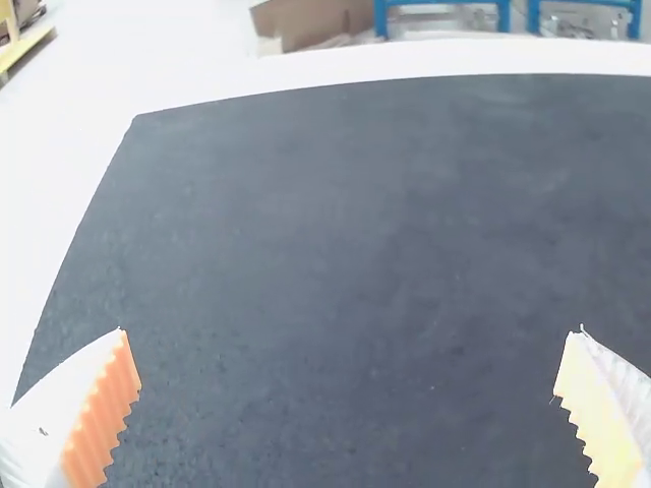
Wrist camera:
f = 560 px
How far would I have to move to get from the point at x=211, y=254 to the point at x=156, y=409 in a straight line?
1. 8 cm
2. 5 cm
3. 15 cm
3
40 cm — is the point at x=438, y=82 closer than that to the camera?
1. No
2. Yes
1
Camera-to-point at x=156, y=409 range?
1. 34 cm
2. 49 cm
1
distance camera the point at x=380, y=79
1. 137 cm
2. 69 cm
2
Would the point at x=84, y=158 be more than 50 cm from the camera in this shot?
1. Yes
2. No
1
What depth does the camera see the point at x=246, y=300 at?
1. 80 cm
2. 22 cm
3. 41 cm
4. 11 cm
3
